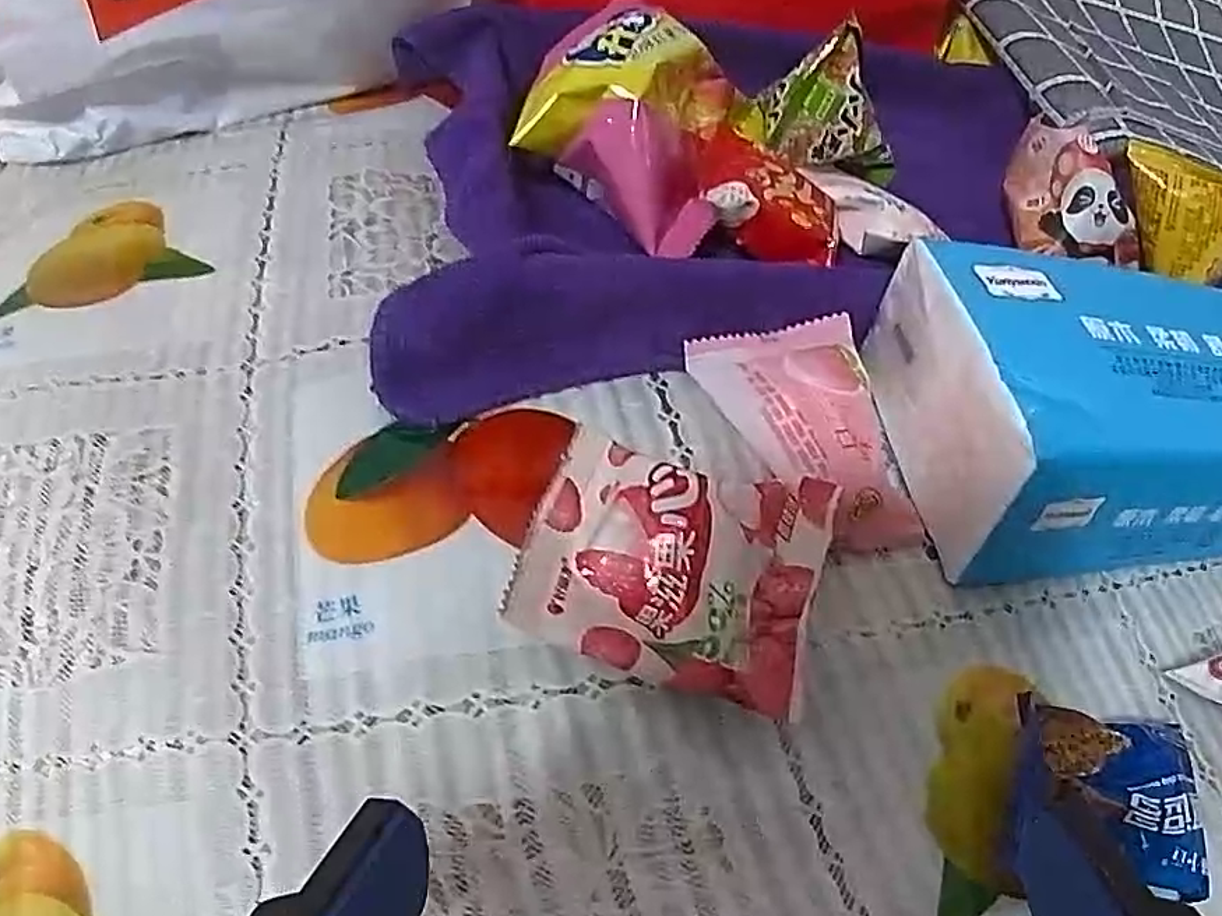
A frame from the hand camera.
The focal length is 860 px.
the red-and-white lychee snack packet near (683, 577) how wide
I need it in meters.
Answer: 0.069
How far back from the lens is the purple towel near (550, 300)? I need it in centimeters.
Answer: 22.1
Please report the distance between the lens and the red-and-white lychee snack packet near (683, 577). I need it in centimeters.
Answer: 19.8
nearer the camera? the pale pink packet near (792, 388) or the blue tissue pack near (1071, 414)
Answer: blue tissue pack
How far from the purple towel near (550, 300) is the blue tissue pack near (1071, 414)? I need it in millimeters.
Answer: 141
